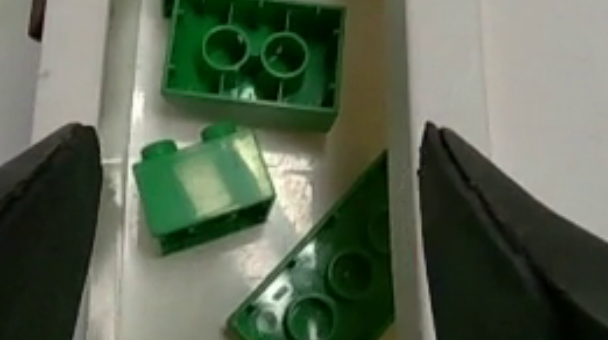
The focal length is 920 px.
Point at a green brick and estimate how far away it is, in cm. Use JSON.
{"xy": [257, 61], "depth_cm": 25.2}
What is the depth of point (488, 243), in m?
0.098
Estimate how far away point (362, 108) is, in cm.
26.6
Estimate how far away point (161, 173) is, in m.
0.228
